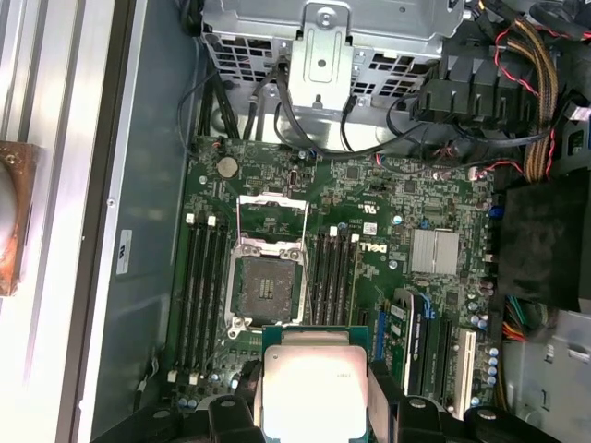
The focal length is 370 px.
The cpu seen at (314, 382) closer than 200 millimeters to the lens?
Yep
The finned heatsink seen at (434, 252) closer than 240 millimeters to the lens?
Nope
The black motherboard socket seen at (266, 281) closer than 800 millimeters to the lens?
Yep
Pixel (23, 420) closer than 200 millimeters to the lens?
Nope
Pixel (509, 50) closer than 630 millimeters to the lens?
Yep
